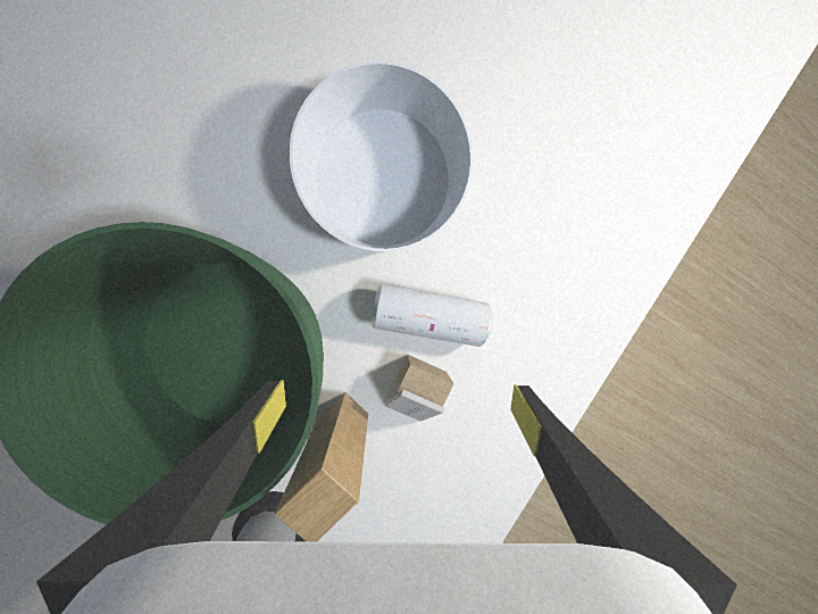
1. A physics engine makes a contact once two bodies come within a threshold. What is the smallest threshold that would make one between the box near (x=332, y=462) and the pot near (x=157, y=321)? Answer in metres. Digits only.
0.010
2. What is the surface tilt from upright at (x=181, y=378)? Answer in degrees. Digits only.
90
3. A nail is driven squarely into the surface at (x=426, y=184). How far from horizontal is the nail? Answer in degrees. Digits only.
90
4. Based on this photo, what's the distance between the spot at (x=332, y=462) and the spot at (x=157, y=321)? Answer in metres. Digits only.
0.282
